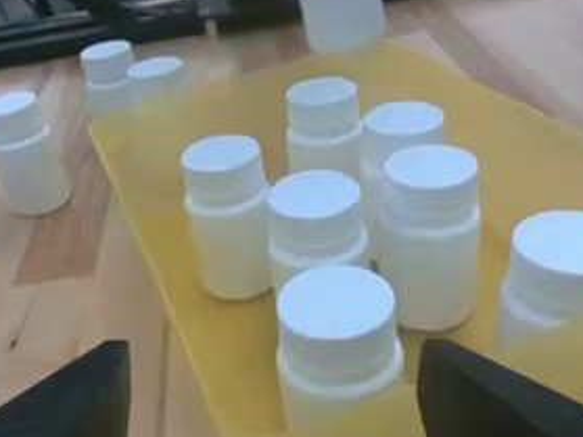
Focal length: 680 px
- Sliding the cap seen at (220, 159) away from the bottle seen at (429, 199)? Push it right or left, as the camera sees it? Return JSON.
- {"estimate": "left"}
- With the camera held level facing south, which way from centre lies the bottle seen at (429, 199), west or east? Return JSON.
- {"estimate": "west"}
